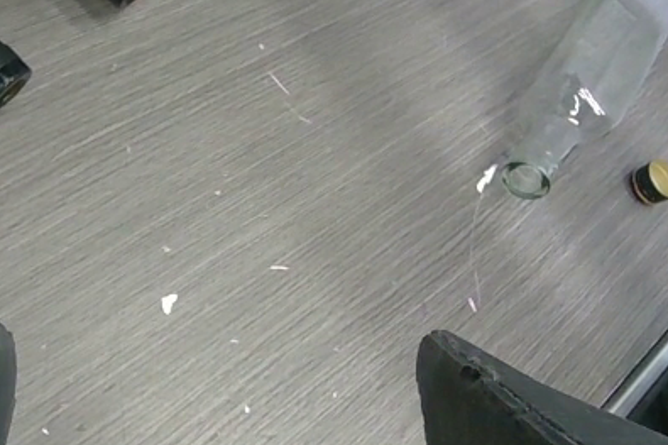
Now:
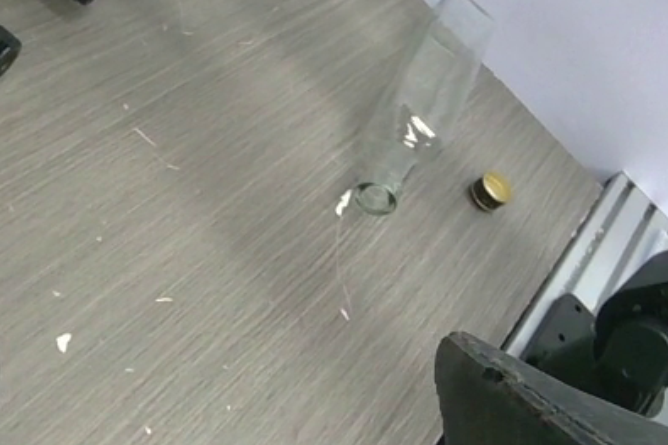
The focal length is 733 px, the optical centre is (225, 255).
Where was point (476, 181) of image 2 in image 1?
[639, 169]
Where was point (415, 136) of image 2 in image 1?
[581, 111]
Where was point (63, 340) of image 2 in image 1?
[168, 301]
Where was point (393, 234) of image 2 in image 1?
[536, 220]
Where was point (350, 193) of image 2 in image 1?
[496, 169]
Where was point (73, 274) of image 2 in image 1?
[186, 230]
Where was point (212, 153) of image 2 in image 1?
[349, 107]
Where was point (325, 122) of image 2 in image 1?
[477, 84]
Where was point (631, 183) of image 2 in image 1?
out of view
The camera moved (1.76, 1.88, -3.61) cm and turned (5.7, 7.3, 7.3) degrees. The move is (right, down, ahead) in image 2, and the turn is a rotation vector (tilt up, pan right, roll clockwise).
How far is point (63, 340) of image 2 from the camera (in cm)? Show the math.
Match in image 1: (168, 301)
Lens distortion: small
With the camera's turn undone = (168, 301) rotated by (-5.7, -7.3, -7.3) degrees = (83, 389)
Parallax in y = 389 - 340 = 49 px
Pixels from centre = 389 - 255 = 134 px
Depth = (focal length * move down - pixels from centre * move ahead) / parallax = (733 * 1.88 - 134 * (-3.61)) / 49 = (1378.04 - (-483.74)) / 49 = 1861.78 / 49 = 38.0 cm
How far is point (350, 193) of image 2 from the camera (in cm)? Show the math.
Match in image 1: (496, 169)
Lens distortion: small
With the camera's turn undone = (496, 169) rotated by (-5.7, -7.3, -7.3) degrees = (385, 218)
Parallax in x = 385 - 350 = 35 px
Pixels from centre = 385 - 225 = 160 px
Depth = (focal length * move right - pixels from centre * move ahead) / parallax = (733 * 1.76 - 160 * (-3.61)) / 35 = (1290.08 - (-577.6)) / 35 = 1867.68 / 35 = 53.4 cm
